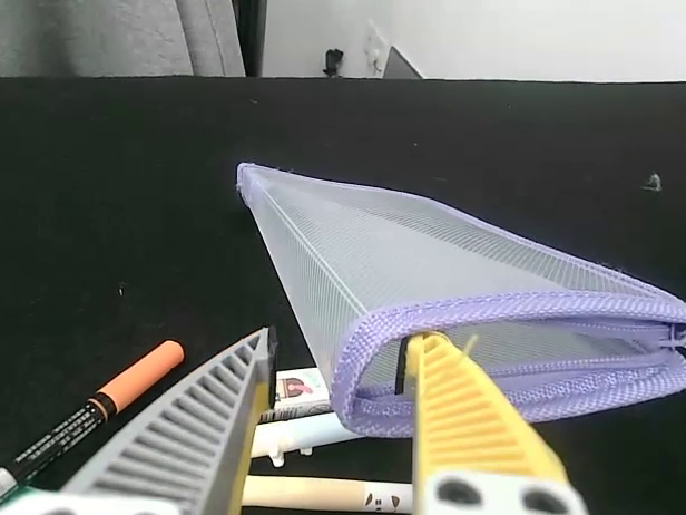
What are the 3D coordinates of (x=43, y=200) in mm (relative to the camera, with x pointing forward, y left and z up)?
(317, 190, 36)

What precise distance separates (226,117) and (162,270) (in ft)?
0.588

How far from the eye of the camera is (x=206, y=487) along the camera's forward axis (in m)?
0.077

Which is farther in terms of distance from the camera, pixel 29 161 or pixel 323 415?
pixel 29 161

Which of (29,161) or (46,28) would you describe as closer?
(29,161)

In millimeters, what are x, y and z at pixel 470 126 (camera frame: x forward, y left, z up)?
(465, -116, 119)

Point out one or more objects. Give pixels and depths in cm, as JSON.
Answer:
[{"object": "white pen", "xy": [305, 433], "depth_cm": 20.0}]

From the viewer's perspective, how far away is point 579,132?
0.485 metres

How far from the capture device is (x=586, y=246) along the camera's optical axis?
361 millimetres

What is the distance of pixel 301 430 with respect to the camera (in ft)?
0.656

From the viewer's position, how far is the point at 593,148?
18.32 inches

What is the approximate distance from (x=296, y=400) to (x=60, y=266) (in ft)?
0.544

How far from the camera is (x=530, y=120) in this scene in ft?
1.603

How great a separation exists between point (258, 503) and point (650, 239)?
33.6cm

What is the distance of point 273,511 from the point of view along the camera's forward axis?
0.193m

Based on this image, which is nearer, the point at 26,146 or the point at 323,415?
the point at 323,415

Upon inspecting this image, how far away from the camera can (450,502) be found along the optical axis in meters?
0.075

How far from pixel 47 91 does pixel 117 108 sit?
0.060m
